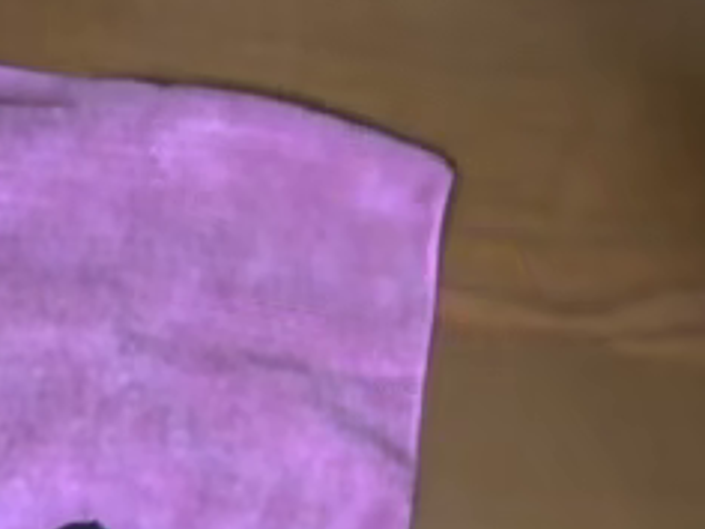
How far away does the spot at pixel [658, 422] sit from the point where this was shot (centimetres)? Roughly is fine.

46 centimetres

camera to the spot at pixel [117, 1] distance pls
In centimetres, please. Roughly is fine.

49 centimetres

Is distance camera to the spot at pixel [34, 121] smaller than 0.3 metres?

nope

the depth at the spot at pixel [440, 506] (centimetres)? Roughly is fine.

44 centimetres

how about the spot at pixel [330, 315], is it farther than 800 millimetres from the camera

nope

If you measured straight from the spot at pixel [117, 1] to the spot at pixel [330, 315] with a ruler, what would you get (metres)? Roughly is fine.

0.19 metres

